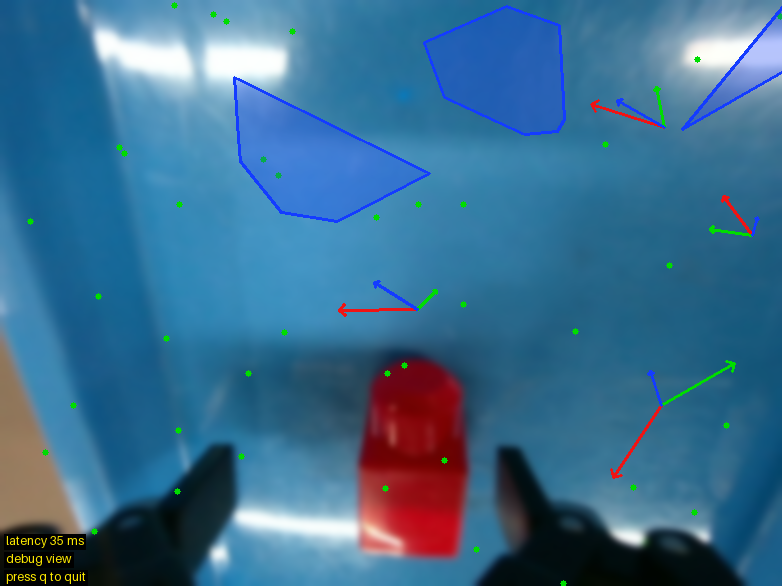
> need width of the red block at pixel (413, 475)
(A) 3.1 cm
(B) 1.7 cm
A
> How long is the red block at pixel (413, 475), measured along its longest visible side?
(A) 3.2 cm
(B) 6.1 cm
B
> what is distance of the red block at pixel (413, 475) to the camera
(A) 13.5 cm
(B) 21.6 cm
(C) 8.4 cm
A
